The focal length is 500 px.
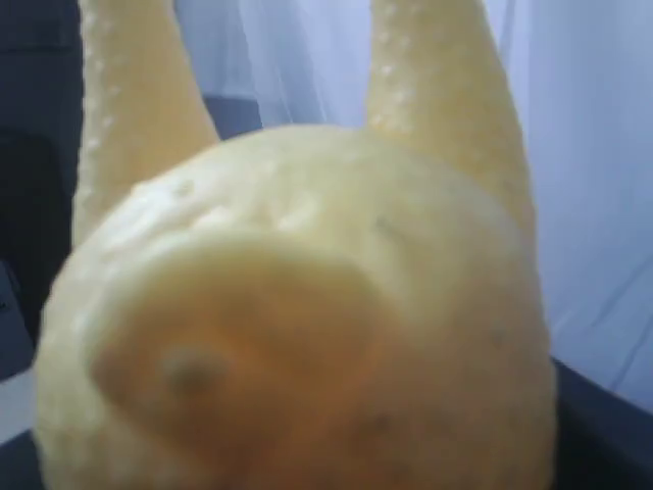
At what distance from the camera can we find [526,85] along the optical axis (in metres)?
0.431

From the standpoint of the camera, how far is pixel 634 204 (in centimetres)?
39.7

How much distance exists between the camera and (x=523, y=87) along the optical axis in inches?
17.02

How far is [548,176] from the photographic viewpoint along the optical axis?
437 mm
